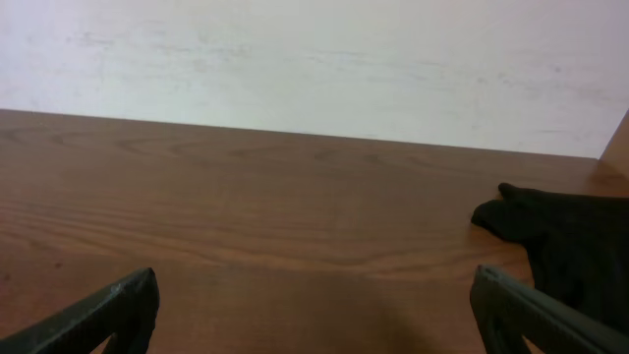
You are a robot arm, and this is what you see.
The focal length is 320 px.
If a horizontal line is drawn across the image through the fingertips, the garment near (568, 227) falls above it.
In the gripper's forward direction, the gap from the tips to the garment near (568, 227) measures 9.8 in.
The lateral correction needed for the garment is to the right.
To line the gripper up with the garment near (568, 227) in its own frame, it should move 12.0 in to the right and 5.6 in down.
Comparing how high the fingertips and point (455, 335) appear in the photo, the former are higher.
